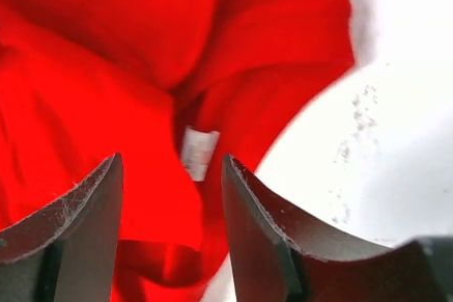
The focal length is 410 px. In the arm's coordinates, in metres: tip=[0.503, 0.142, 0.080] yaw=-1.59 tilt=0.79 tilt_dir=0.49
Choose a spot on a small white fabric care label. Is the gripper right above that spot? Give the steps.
Small white fabric care label: pixel (200, 145)
Going straight down, the gripper lands at: (218, 136)
Offset right in the picture: about -0.008 m
Offset up in the picture: about -0.005 m
Picture right, in the arm's axes = (cos(yaw), sin(yaw)) = (cos(-1.59), sin(-1.59)) = (-0.019, -1.000)
Picture up, in the arm's axes = (-sin(yaw), cos(yaw)) = (1.000, -0.019)
Move = offset right * picture right + offset up * picture up = -0.008 * (-0.019, -1.000) + (-0.005) * (1.000, -0.019) = (-0.005, 0.008) m
Goal = tip + move = (0.503, 0.142) + (-0.005, 0.008) = (0.498, 0.150) m
Distance to move = sqrt((-0.005)^2 + 0.008^2) = 0.009 m
Lined up (within 0.02 m)? 0.009 < 0.02, so yes
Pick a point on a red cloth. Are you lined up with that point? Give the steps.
Red cloth: pixel (144, 22)
Going straight down, the gripper lands at: (218, 136)
Offset right in the picture: about -0.041 m
Offset up in the picture: about 0.054 m
Picture right, in the arm's axes = (cos(yaw), sin(yaw)) = (cos(-1.59), sin(-1.59)) = (-0.019, -1.000)
Picture up, in the arm's axes = (-sin(yaw), cos(yaw)) = (1.000, -0.019)
Move = offset right * picture right + offset up * picture up = -0.041 * (-0.019, -1.000) + 0.054 * (1.000, -0.019) = (0.055, 0.040) m
Goal = tip + move = (0.503, 0.142) + (0.055, 0.040) = (0.558, 0.182) m
Distance to move = sqrt(0.055^2 + 0.040^2) = 0.068 m
Lined up (within 0.02 m)? 0.068 >= 0.02, so no
